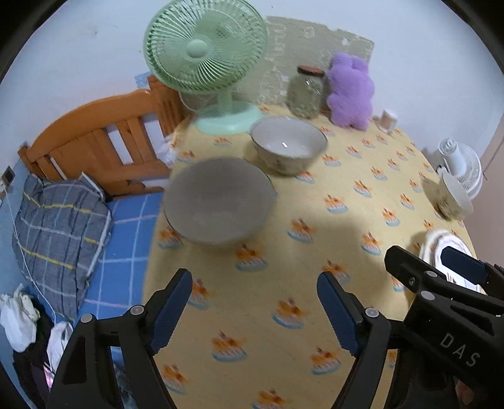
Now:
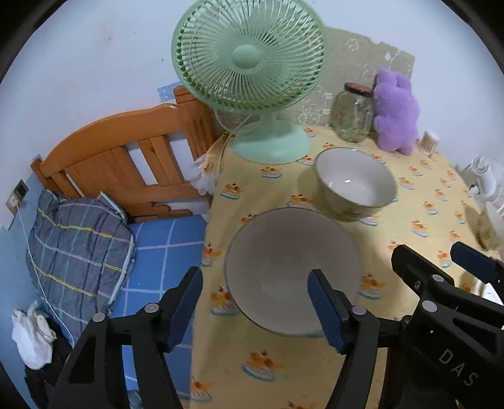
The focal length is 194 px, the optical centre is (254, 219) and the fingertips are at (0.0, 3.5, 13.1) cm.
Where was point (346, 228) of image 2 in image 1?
[280, 182]
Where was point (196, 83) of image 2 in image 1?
[162, 71]
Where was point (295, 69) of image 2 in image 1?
[238, 56]
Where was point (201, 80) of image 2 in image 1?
[165, 68]
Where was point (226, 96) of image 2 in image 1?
[184, 80]
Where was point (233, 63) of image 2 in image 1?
[187, 54]
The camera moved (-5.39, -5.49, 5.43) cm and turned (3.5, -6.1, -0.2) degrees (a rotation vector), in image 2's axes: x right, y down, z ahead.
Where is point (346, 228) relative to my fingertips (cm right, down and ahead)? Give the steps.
Match in image 1: (280, 182)
Lens distortion: too large to triangulate
Estimated depth ≈ 26.3 cm
Right of the camera ≈ 13.6 cm
Down from the camera ≈ 1.3 cm
Offset = (right, down, depth) - fingertips = (13.6, 1.3, 26.3) - (0.0, 3.5, 13.1) = (13.6, -2.2, 13.2) cm
Is that point where the fingertips would close? no
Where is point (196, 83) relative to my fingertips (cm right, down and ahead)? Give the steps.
Match in image 1: (162, 71)
Lens distortion: too large to triangulate
Estimated depth ≈ 22.1 cm
Right of the camera ≈ -8.4 cm
Down from the camera ≈ -19.8 cm
Offset = (right, down, depth) - fingertips = (-8.4, -19.8, 22.1) - (0.0, 3.5, 13.1) = (-8.4, -23.3, 9.0) cm
Is that point where the fingertips would close? no
